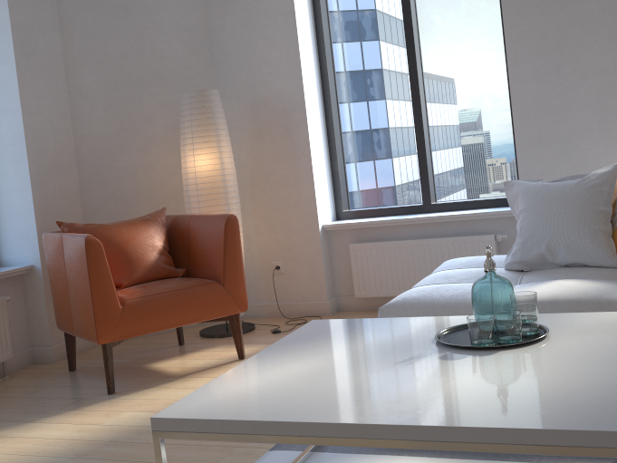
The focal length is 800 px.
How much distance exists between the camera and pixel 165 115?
535cm

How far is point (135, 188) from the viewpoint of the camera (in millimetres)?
5287

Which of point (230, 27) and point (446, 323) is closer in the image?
point (446, 323)

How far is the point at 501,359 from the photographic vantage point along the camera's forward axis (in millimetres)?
2169

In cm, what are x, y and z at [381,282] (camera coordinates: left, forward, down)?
(-47, 524, 33)

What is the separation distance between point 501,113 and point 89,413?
3.18m

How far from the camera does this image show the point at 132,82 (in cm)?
526

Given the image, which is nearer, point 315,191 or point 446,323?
point 446,323

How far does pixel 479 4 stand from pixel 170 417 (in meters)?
4.05

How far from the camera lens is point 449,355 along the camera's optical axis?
7.42 ft

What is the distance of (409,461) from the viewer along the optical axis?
105 inches

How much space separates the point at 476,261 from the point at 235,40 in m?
2.37

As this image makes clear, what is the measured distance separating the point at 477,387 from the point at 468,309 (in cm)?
123

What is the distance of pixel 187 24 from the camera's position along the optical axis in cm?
538

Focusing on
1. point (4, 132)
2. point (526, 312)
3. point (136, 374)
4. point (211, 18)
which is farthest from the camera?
point (211, 18)

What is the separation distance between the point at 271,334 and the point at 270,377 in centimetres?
273

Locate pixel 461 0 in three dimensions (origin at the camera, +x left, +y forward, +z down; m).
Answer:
(-1.00, 5.25, -1.52)

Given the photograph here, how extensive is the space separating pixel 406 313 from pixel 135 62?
2916 mm

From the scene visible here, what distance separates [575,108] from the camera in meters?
4.64

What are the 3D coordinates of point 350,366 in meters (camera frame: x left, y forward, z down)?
(-0.12, 2.26, 0.38)

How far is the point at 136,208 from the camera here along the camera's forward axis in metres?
5.29

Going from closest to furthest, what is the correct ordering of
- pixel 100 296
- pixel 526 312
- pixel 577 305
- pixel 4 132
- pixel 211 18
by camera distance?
1. pixel 526 312
2. pixel 577 305
3. pixel 100 296
4. pixel 4 132
5. pixel 211 18

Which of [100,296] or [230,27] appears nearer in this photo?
[100,296]
